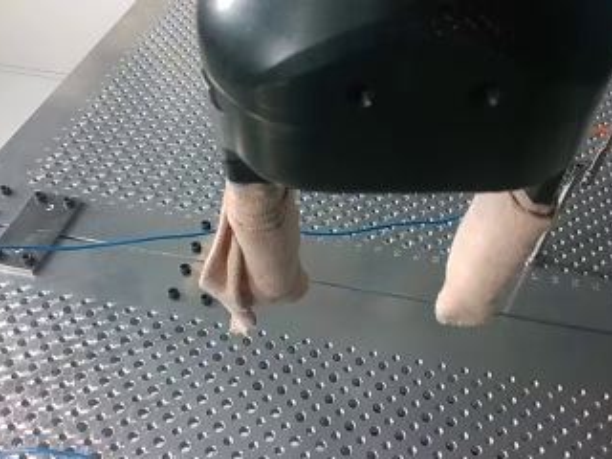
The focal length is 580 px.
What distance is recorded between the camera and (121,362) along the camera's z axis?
48.9cm

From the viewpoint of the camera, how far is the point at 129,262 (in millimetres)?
565

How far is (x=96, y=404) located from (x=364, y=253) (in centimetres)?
27.5

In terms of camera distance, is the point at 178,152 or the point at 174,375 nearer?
the point at 174,375

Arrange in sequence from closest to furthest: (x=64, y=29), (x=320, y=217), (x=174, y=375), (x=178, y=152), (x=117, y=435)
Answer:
(x=117, y=435), (x=174, y=375), (x=320, y=217), (x=178, y=152), (x=64, y=29)

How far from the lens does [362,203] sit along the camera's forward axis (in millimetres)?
633

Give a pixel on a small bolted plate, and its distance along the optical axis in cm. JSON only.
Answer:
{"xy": [29, 224], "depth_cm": 58.8}

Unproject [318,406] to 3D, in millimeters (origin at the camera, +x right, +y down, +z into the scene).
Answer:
(10, 143, 466)

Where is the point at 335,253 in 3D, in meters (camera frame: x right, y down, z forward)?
(0.030, 0.024, 0.581)

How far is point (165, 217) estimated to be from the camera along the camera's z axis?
60.9 cm

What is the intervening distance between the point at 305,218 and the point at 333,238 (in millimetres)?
40

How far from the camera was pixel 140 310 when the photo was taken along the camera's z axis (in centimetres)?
52.6

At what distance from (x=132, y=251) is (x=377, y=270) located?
0.238 metres

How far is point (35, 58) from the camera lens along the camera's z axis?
1.983 m

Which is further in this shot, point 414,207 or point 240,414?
point 414,207

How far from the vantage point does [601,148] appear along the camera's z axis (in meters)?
0.479

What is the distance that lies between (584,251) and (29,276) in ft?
1.790

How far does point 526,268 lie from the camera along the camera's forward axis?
57.4 centimetres
